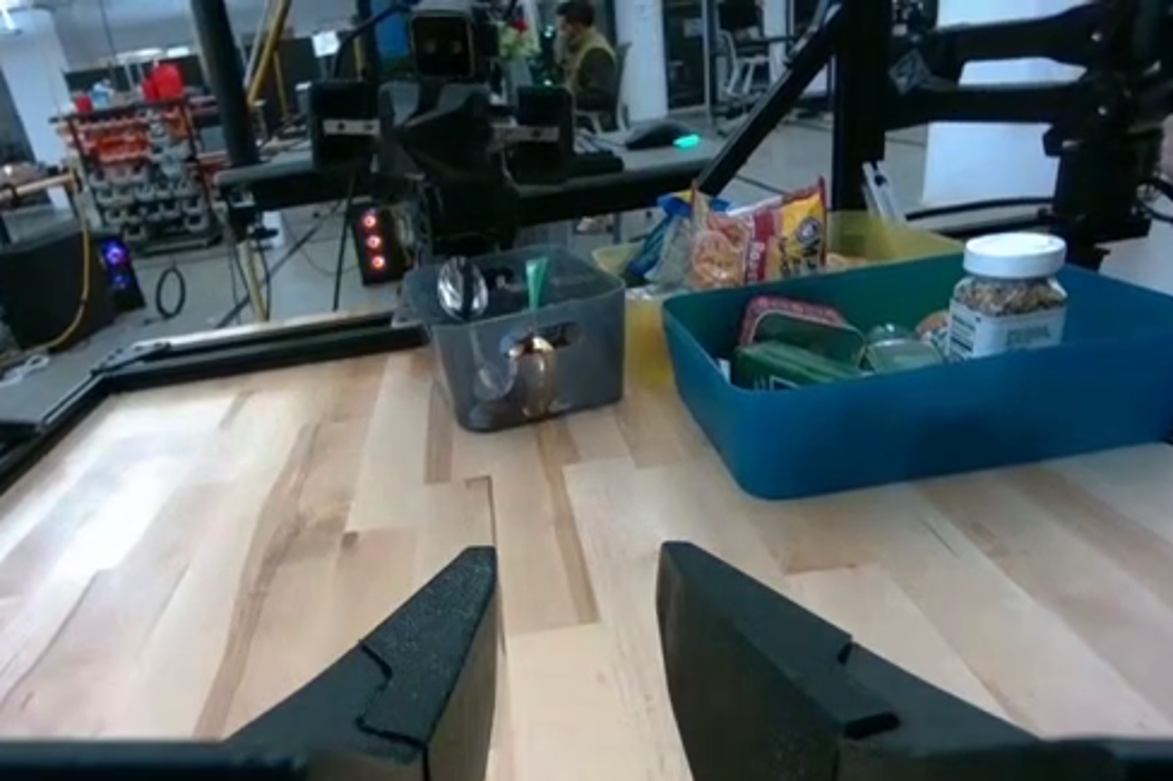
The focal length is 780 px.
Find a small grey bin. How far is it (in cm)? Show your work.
Pixel: (513, 385)
Opposite edges: (437, 352), (623, 317)
Apparent span = √((623 - 437)² + (352 - 317)²) = 189 px
Real span ≈ 12.8 cm
Distance from the camera = focal length × real span / apparent span = 780 × 12.8 / 189 = 52.8 cm
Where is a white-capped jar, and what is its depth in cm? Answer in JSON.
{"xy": [1010, 296], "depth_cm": 39.8}
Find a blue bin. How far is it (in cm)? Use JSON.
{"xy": [1090, 395], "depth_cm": 39.5}
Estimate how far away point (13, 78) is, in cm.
437.6
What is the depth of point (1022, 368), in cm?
38.2
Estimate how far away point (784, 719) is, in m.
0.07
